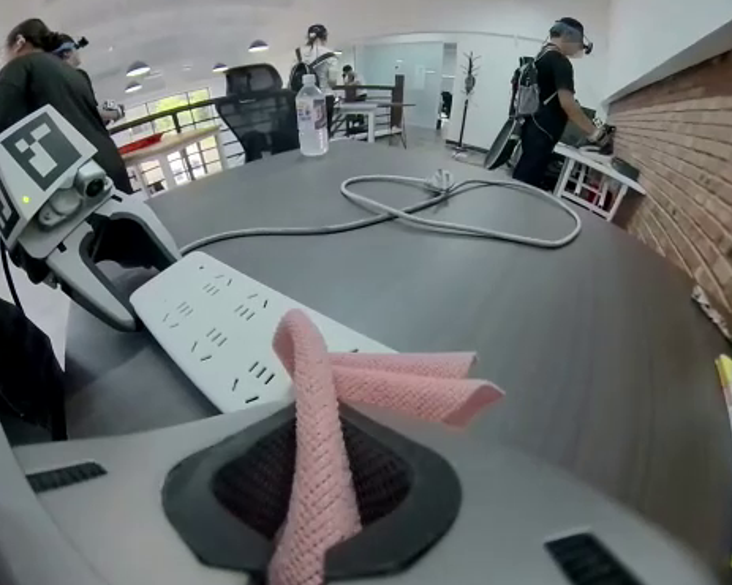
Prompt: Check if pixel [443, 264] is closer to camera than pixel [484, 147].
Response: Yes

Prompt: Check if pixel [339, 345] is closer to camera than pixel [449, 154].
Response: Yes

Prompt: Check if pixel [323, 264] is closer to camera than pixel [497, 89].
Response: Yes

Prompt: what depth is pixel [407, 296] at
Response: Measured from the camera, pixel [407, 296] is 21.7 cm away.

